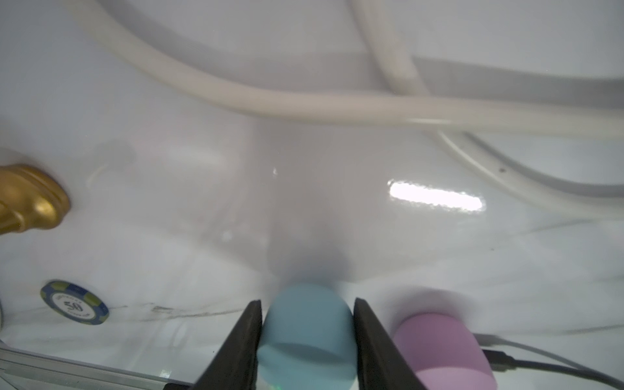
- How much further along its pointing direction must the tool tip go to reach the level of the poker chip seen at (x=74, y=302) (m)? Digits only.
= 0.034
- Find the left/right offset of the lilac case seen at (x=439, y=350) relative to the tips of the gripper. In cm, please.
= right: 5.5
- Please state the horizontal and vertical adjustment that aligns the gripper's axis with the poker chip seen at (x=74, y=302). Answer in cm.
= left: 15.2 / down: 3.7
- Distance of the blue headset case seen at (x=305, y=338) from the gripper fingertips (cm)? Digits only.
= 2.1
